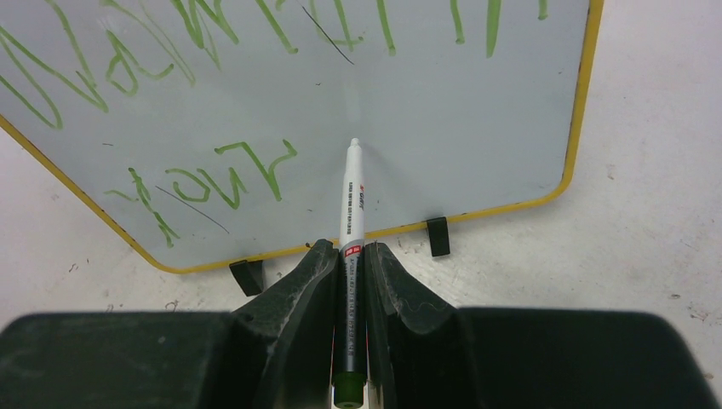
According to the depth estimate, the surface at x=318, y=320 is seventy-eight millimetres from the camera.
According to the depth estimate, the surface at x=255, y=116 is one hundred ninety-two millimetres from the camera.
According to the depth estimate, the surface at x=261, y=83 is one hundred eighty millimetres from the camera.
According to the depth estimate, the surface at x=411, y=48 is one hundred seventy millimetres from the camera.
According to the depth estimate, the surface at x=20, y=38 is one hundred sixty-two millimetres from the camera.
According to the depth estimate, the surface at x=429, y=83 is one hundred eighty-two millimetres from the camera.
